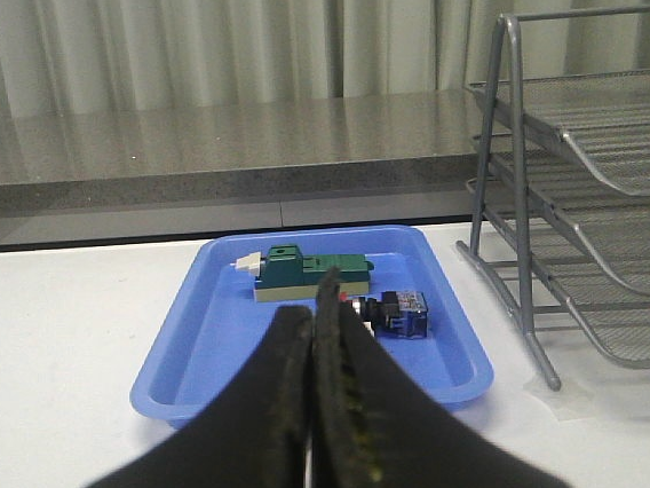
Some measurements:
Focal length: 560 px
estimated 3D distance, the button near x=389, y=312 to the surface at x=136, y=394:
22 centimeters
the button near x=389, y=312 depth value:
50 centimeters
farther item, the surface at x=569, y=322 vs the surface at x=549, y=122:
The surface at x=569, y=322
